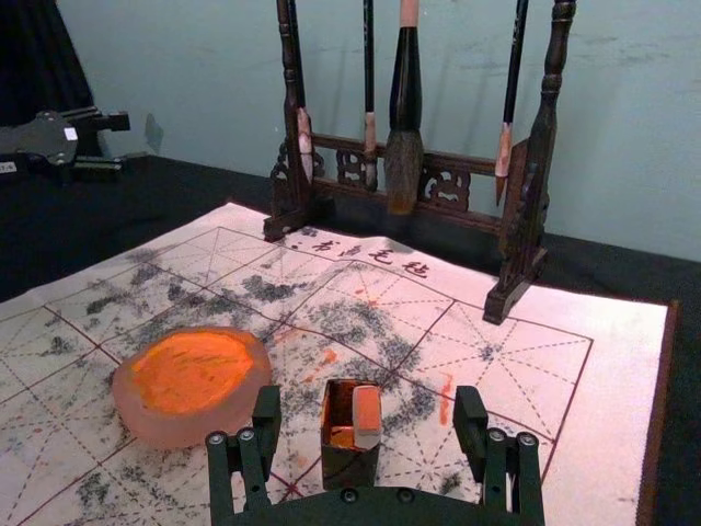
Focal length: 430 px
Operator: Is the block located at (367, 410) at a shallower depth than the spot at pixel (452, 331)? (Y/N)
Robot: Y
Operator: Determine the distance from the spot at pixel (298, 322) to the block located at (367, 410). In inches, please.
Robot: 6.3
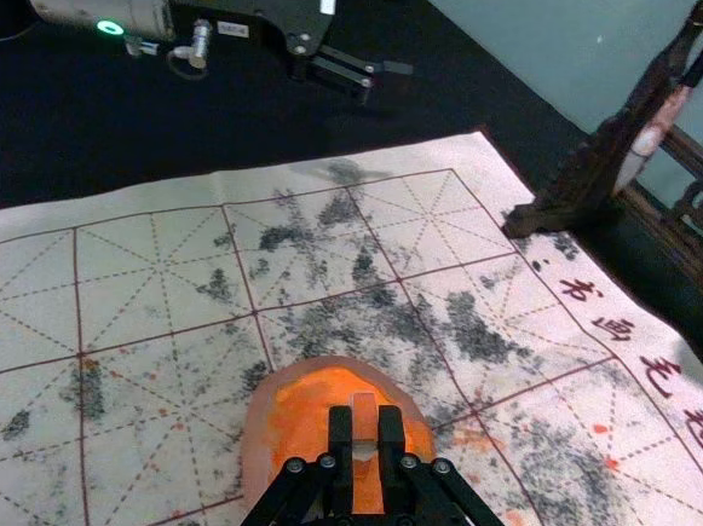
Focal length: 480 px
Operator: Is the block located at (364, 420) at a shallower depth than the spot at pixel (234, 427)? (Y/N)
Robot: Y
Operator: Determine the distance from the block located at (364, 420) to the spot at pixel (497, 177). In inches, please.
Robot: 12.0
